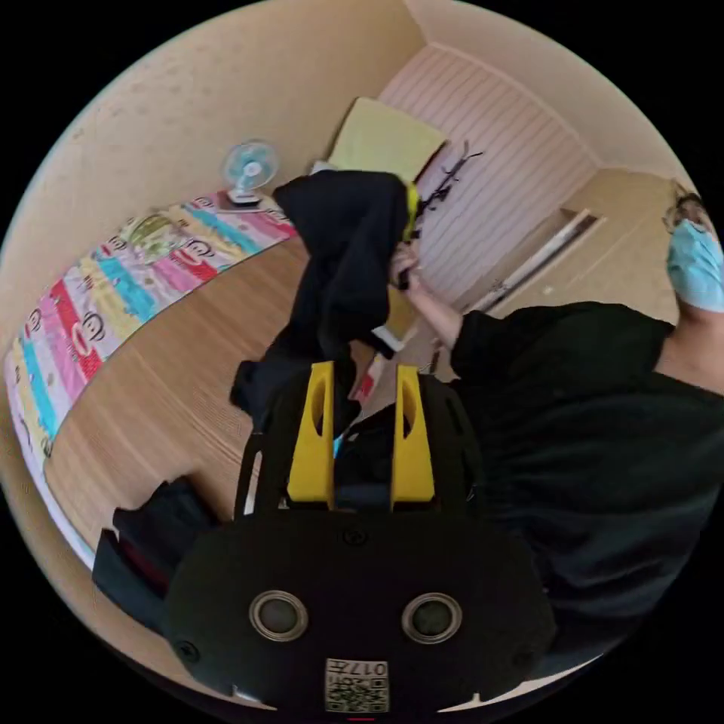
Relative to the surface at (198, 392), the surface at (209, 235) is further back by 0.29 m.
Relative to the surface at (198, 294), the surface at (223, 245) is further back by 0.19 m.
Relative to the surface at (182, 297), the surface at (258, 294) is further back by 0.24 m.
